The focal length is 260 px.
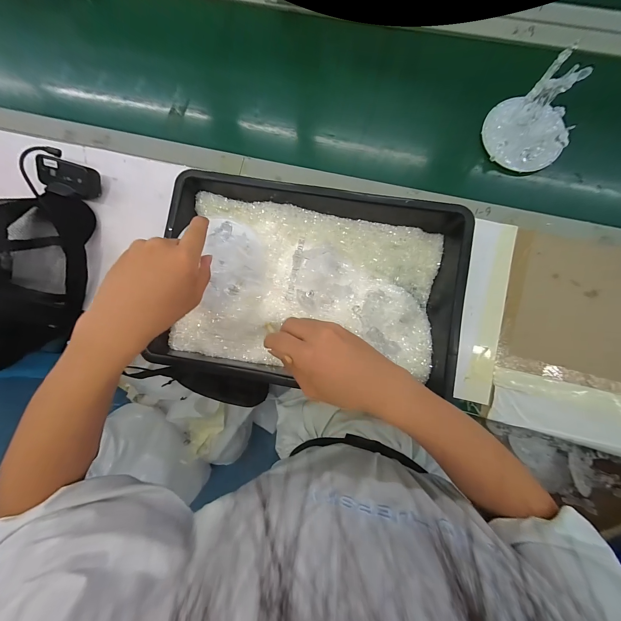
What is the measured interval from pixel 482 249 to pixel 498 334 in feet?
0.46

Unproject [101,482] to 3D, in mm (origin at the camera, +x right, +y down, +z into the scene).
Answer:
(-241, 198, 305)

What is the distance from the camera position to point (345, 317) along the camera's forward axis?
390mm

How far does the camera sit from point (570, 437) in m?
0.41

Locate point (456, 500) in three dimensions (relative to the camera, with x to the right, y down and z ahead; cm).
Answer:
(16.3, 21.2, 29.6)

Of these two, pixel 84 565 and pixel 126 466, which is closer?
pixel 84 565

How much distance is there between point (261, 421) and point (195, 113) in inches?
37.18

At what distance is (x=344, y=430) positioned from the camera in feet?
1.48

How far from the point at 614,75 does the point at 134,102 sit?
1.18 meters

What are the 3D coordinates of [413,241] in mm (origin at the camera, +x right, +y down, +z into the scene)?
(157, -106, 406)

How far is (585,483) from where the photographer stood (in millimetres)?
728

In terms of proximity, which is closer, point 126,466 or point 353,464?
point 353,464

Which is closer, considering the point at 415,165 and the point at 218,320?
the point at 218,320

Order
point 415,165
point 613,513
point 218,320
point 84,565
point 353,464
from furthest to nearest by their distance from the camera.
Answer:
1. point 613,513
2. point 415,165
3. point 218,320
4. point 353,464
5. point 84,565

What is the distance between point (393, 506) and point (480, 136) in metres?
0.58

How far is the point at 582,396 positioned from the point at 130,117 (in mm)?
919

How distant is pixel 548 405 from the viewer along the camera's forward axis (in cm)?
40.8

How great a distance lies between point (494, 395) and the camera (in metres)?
0.41

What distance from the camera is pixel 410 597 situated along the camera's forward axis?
0.19 metres

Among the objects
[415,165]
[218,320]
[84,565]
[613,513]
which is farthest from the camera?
[613,513]

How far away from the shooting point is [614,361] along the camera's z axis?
1.938 feet

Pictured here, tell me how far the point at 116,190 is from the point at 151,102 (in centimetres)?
17.8

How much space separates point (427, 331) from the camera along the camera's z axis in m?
0.39
